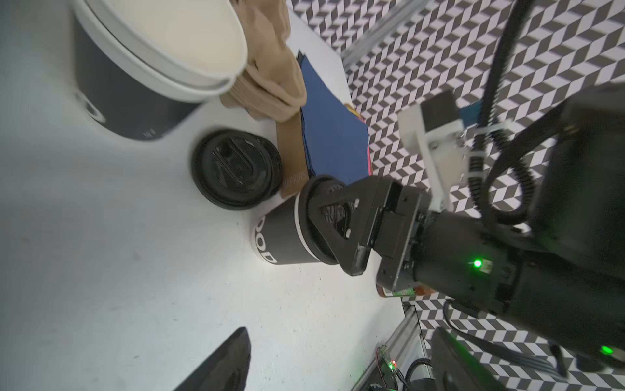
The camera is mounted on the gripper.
### Which is the closer of the two, the surface at [386, 150] or the surface at [416, 282]?
The surface at [416, 282]

### Which is the closer of the two, the surface at [308, 153] or the takeout coffee near [281, 237]?
The takeout coffee near [281, 237]

### Which is the closer of the two, the surface at [407, 21] or the surface at [83, 220]?
The surface at [83, 220]

### Estimate the camera's range to the surface at [296, 251].
~221 mm

### What is the distance between the camera and the surface at [143, 278]?
~181 mm

### From the surface at [83, 220], how far is the takeout coffee near [281, 237]?
~148 mm

### Can you estimate how far the surface at [308, 153] is from the surface at [407, 21]?
~567 mm

